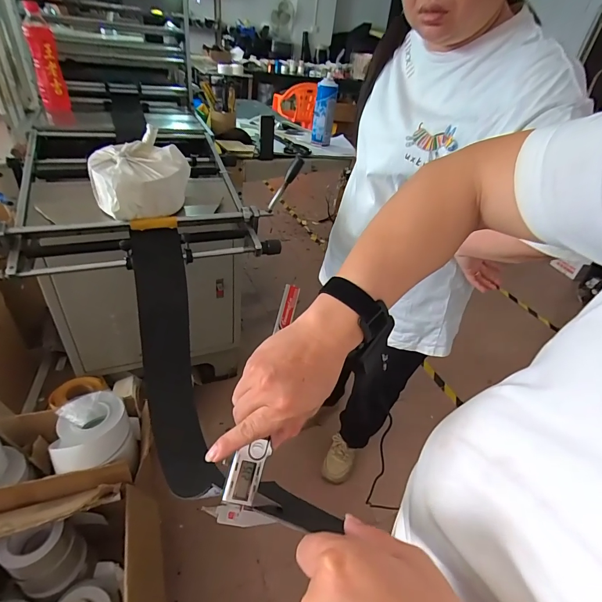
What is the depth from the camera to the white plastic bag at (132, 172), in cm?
65.8
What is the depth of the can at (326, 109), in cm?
111.4
